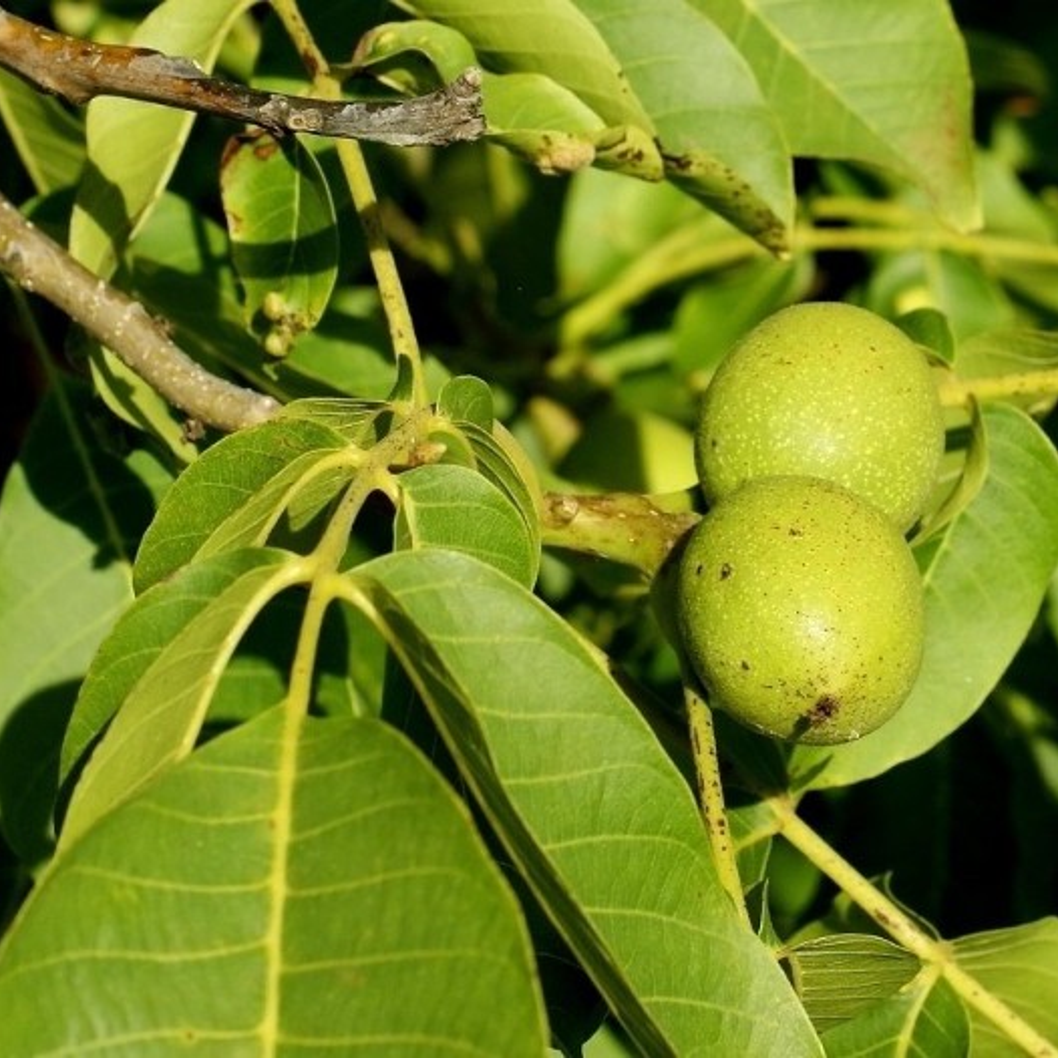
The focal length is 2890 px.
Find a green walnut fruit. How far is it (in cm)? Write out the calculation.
Location: (801, 610)
Edge pixels: (743, 485), (861, 735)
Apparent size = √((861 − 743)² + (735 − 485)²) = 276 px
Real size ≈ 4.5 cm
Distance from the camera = focal length × real size / apparent size = 2890 × 4.5 / 276 = 47.1 cm
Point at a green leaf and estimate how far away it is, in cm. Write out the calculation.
Location: (47, 604)
Edge pixels: (15, 849), (87, 391)
Apparent size = √((87 − 15)² + (849 − 391)²) = 464 px
Real size ≈ 9.0 cm
Distance from the camera = focal length × real size / apparent size = 2890 × 9.0 / 464 = 56.1 cm
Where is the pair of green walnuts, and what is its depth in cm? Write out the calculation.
Location: (813, 523)
Edge pixels: (793, 737), (833, 302)
Apparent size = √((833 − 793)² + (737 − 302)²) = 437 px
Real size ≈ 7.2 cm
Distance from the camera = focal length × real size / apparent size = 2890 × 7.2 / 437 = 47.6 cm
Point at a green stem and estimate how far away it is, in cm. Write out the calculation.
Location: (713, 795)
Edge pixels: (690, 684), (741, 914)
Apparent size = √((741 − 690)² + (914 − 684)²) = 236 px
Real size ≈ 3.8 cm
Distance from the camera = focal length × real size / apparent size = 2890 × 3.8 / 236 = 46.5 cm
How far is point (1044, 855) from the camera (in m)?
0.655
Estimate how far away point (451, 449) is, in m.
0.474
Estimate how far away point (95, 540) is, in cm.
56.7
